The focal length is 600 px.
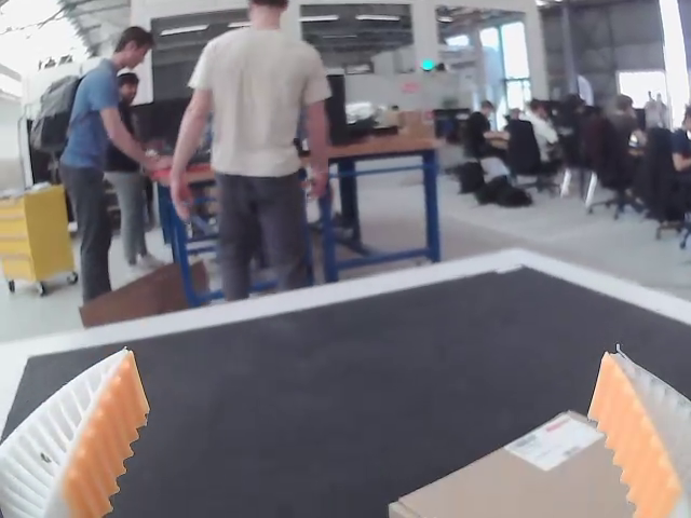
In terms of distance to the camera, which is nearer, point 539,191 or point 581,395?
point 581,395

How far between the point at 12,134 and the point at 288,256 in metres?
6.30

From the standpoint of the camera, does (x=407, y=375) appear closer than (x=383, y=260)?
Yes

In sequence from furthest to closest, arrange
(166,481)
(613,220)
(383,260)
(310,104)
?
1. (613,220)
2. (383,260)
3. (310,104)
4. (166,481)

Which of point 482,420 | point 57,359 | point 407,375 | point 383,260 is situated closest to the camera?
point 482,420

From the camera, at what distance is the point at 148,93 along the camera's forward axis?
6.38 m

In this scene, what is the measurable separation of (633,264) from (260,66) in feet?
9.26

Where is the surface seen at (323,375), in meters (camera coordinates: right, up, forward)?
(-0.064, -0.136, 0.765)

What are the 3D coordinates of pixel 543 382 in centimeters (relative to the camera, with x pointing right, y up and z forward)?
(20.6, -13.5, 68.1)

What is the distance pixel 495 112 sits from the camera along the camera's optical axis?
23.881ft

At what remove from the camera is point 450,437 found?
1.919 feet

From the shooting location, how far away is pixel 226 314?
3.404 feet

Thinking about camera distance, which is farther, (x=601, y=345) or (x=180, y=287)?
(x=180, y=287)

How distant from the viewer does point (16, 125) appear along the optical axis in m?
6.29

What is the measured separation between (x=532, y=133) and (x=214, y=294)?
415.2 cm

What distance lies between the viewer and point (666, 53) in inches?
211.21

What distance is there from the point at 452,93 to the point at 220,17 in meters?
3.10

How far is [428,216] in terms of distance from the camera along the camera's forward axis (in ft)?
11.11

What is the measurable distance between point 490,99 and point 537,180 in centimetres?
148.1

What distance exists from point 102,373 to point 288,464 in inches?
18.62

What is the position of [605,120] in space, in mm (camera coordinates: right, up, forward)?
(2221, 1429, 5140)

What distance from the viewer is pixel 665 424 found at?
0.313 feet

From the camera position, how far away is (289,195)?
7.129 ft
